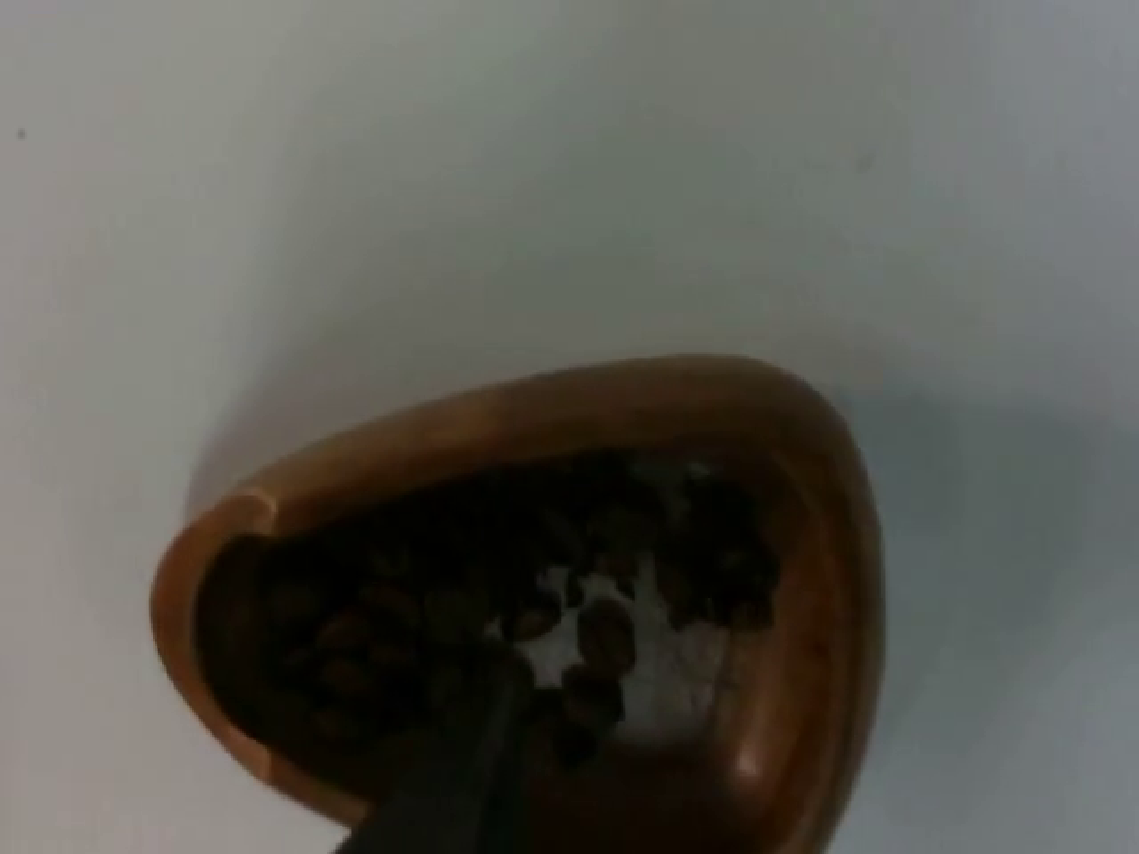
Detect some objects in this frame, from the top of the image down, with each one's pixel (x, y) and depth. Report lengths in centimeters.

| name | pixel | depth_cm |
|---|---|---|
| dark brown coffee bean | [618, 566] | 15.7 |
| dark brown coffee bean | [387, 566] | 14.9 |
| dark brown coffee bean | [573, 588] | 15.8 |
| dark brown coffee bean | [677, 589] | 15.7 |
| dark brown coffee bean | [292, 605] | 14.9 |
| dark brown coffee bean | [394, 607] | 15.0 |
| dark brown coffee bean | [540, 612] | 15.7 |
| dark brown coffee bean | [454, 616] | 15.2 |
| dark brown coffee bean | [604, 628] | 15.7 |
| dark brown coffee bean | [351, 630] | 14.9 |
| dark brown coffee bean | [387, 655] | 15.0 |
| dark brown coffee bean | [298, 664] | 14.9 |
| dark brown coffee bean | [346, 678] | 14.9 |
| dark brown coffee bean | [591, 700] | 15.8 |
| dark brown coffee bean | [545, 703] | 15.8 |
| dark brown coffee bean | [337, 726] | 14.8 |
| dark brown coffee bean | [573, 744] | 15.7 |
| brown wooden bowl | [776, 760] | 14.8 |

